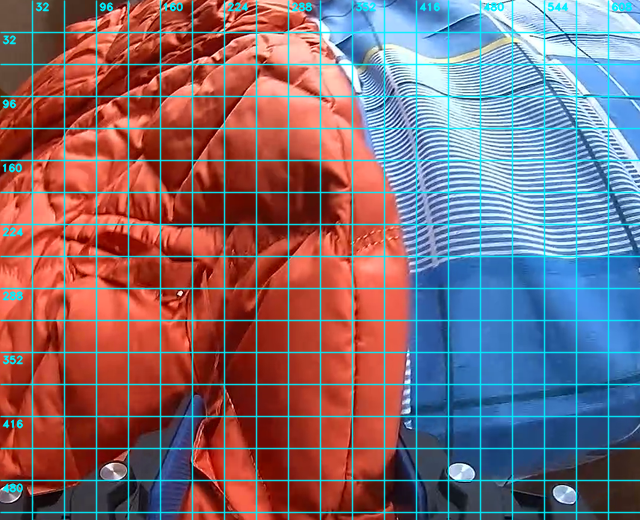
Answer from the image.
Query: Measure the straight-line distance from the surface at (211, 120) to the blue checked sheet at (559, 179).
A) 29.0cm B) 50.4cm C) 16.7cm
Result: C
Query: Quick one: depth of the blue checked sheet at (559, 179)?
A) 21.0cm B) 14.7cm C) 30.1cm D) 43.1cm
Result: B
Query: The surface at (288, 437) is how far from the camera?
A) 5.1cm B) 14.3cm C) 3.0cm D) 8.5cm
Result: D
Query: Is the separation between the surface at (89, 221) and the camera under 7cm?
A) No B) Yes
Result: A
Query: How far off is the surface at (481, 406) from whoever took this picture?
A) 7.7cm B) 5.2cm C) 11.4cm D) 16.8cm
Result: C
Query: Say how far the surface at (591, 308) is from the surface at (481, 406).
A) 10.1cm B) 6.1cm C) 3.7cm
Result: B
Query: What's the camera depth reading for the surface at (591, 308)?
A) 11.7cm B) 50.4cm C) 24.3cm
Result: A
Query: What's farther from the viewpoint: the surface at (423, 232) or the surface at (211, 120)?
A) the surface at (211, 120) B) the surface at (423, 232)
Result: A
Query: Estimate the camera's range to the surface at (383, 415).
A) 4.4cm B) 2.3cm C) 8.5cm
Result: C
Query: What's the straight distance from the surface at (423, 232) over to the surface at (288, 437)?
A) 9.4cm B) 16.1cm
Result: A
